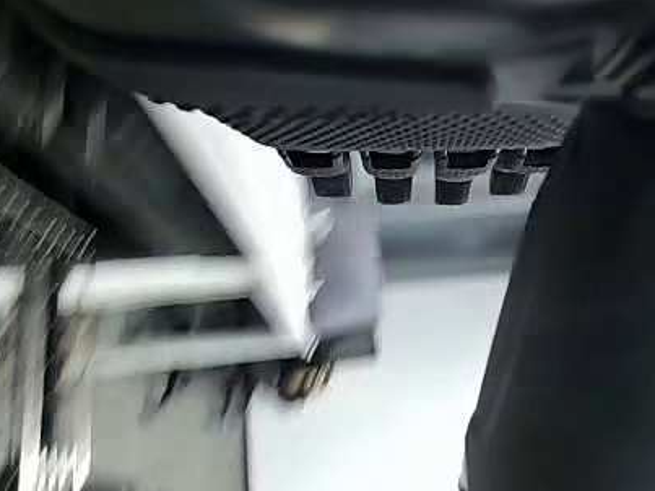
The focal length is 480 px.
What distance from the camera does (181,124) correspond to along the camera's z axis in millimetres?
351

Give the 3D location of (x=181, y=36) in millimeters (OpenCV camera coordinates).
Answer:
(-16, -23, 58)

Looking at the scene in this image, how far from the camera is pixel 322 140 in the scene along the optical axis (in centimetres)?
8.5

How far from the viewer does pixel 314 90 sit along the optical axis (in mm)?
63

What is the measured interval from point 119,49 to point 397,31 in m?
0.032

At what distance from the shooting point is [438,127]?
0.071 meters

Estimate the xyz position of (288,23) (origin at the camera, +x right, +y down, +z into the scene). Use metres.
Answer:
(-0.004, -0.023, 0.053)

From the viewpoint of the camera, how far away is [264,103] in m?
0.069

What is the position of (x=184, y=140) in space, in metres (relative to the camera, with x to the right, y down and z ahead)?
(-0.098, -0.073, 0.367)

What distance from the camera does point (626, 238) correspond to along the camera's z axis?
0.168 feet

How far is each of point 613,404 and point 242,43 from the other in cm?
5.8

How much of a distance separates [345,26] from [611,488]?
59 mm

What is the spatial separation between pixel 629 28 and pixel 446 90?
0.020 meters

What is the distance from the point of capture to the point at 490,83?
55 mm

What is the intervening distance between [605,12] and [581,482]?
51mm

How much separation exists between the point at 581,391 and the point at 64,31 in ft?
0.236

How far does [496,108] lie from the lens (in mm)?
60

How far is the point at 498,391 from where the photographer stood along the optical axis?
64 millimetres
